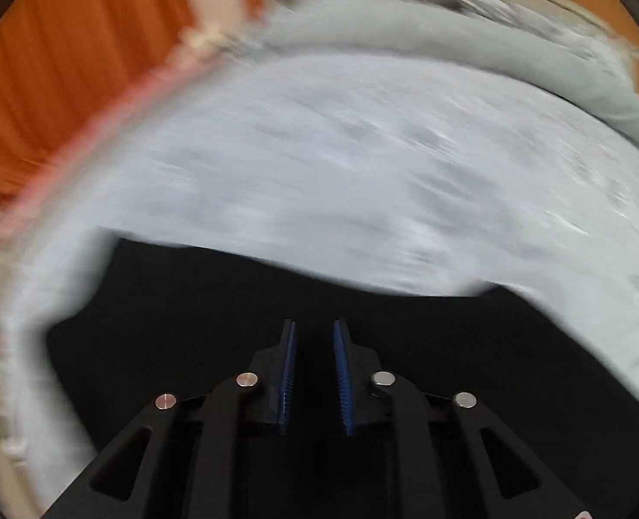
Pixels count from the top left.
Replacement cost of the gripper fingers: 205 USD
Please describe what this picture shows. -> The picture is a blurry view of a two-fingered gripper above a piece of black fabric lying on a rumpled, light grey surface, with an orange-brown area in the upper left.
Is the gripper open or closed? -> It is open.
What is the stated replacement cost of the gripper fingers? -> The stated replacement cost is 205 USD.
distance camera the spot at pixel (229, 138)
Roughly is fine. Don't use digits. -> thirty-one centimetres
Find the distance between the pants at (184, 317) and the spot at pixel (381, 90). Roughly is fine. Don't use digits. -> thirty-nine centimetres
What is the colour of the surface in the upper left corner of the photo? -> The surface in the upper left corner is orange-brown.
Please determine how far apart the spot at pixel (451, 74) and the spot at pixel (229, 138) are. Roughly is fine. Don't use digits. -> forty-four centimetres
